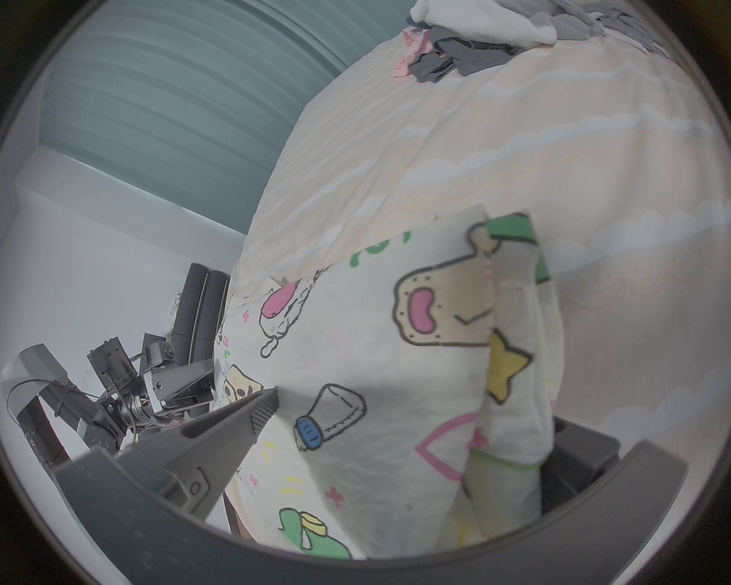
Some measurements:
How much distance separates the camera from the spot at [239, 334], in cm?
The depth is 11.0 cm.

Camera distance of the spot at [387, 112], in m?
It's 0.191 m away.

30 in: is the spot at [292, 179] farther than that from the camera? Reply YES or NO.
NO

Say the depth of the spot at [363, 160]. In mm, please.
I'd say 186 mm.

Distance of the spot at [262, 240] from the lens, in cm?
Depth: 34.5 cm.

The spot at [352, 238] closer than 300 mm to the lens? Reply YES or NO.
YES

